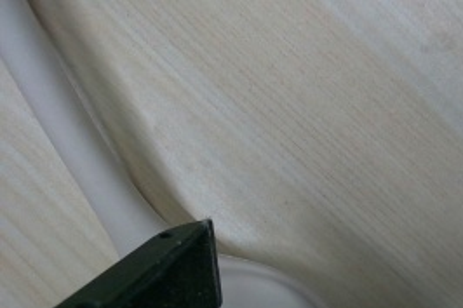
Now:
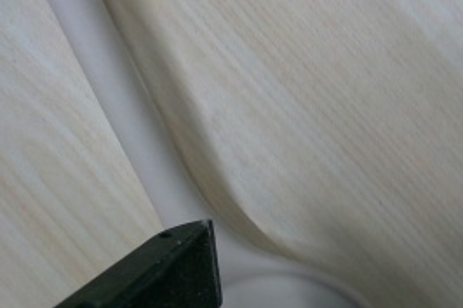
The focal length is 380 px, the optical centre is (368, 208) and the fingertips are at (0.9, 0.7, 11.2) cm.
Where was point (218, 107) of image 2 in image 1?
[160, 116]
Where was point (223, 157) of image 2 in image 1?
[169, 165]
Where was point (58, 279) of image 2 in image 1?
[11, 299]
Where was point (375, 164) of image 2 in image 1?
[315, 158]
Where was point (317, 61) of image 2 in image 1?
[252, 65]
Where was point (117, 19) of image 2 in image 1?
[57, 41]
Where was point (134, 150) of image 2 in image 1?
[80, 165]
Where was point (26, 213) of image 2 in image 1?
out of view
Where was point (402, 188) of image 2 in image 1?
[344, 179]
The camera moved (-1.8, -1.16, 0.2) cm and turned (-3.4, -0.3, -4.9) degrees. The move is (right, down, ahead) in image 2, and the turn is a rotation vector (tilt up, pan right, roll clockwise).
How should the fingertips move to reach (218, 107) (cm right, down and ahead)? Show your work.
Same point in image 1: (160, 116)
Lens distortion: small
With the camera's turn undone = (160, 116) rotated by (3.4, 0.3, 4.9) degrees = (169, 74)
Parallax in x = 169 - 218 = -49 px
Pixels from centre = 169 - 368 = -199 px
Depth = (focal length * move right - pixels from centre * move ahead) / parallax = (380 * (-1.8) - (-199) * 0.2) / (-49) = (-684 - (-39.8)) / (-49) = -644.2 / (-49) = 13.1 cm
Right of the camera = (x - centre x) * depth / focal length = (218 - 368) * 13.1 / 380 = -5.2 cm
Down from the camera = (y - centre y) * depth / focal length = (107 - 208) * 13.1 / 380 = -3.5 cm
From the fingertips = (right, down, depth) - fingertips = (-5.2, -3.5, 13.1) - (0.9, 0.7, 11.2) = (-6.1, -4.2, 1.9) cm
Would closing now pinch that exact spot? no
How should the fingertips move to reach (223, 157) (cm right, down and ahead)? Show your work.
Same point in image 1: (169, 165)
Lens distortion: small
With the camera's turn undone = (169, 165) rotated by (3.4, 0.3, 4.9) degrees = (175, 125)
Parallax in x = 175 - 223 = -48 px
Pixels from centre = 175 - 368 = -193 px
Depth = (focal length * move right - pixels from centre * move ahead) / parallax = (380 * (-1.8) - (-193) * 0.2) / (-48) = (-684 - (-38.6)) / (-48) = -645.4 / (-48) = 13.4 cm
Right of the camera = (x - centre x) * depth / focal length = (223 - 368) * 13.4 / 380 = -5.1 cm
Down from the camera = (y - centre y) * depth / focal length = (157 - 208) * 13.4 / 380 = -1.8 cm
From the fingertips = (right, down, depth) - fingertips = (-5.1, -1.8, 13.4) - (0.9, 0.7, 11.2) = (-6.0, -2.5, 2.2) cm
Would closing now pinch that exact spot? no
